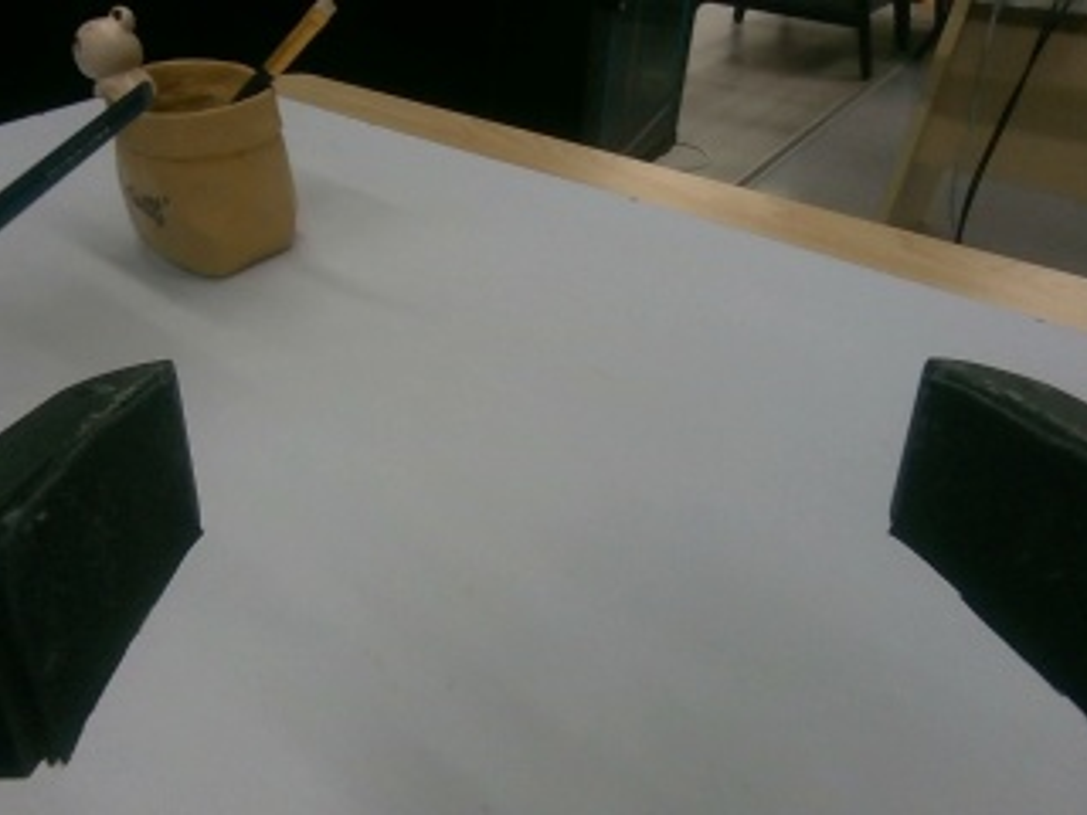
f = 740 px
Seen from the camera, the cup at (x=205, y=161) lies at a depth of 31.0 cm.
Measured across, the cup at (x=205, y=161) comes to 7.5 cm.
